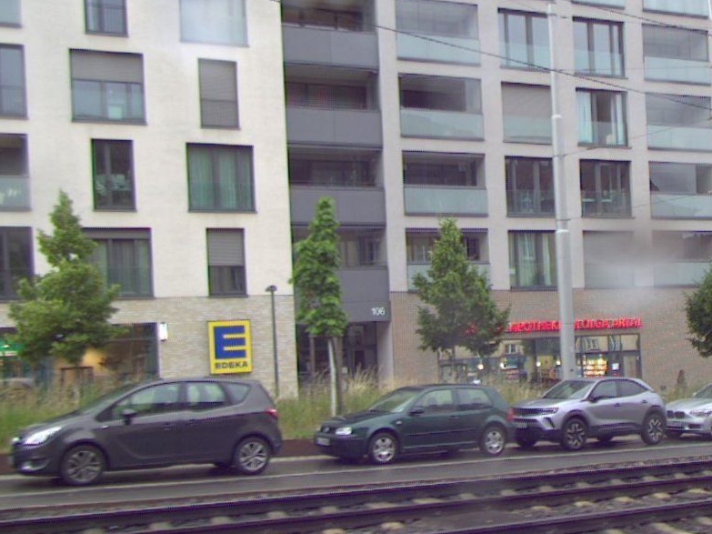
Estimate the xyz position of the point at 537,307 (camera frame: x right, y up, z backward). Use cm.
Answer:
(739, -158, -3576)

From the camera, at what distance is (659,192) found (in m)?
37.8

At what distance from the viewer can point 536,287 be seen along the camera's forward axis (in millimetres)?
35865

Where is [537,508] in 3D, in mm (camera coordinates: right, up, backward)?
(1891, -2410, -9020)

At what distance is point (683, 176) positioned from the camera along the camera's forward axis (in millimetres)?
40706

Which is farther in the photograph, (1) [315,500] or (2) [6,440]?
(2) [6,440]

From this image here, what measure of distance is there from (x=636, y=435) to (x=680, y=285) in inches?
478

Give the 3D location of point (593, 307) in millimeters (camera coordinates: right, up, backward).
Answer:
(9889, -1574, -36419)

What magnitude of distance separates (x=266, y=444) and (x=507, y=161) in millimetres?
22992

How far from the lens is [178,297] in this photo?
31973mm

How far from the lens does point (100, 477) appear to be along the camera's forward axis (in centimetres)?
1378

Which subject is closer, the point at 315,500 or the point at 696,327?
the point at 315,500

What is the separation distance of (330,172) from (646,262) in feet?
45.2

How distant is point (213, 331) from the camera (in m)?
32.0

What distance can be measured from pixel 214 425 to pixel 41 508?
5.66 m

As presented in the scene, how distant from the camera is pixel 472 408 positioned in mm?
17552

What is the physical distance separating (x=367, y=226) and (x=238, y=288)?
6219mm

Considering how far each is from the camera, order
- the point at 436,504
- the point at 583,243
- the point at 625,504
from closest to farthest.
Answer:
the point at 625,504
the point at 436,504
the point at 583,243

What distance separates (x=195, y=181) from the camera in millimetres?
32757

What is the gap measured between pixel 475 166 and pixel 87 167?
1447 cm

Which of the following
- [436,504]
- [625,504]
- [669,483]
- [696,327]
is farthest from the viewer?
[696,327]

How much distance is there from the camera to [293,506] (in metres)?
10.2

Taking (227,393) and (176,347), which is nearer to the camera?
(227,393)
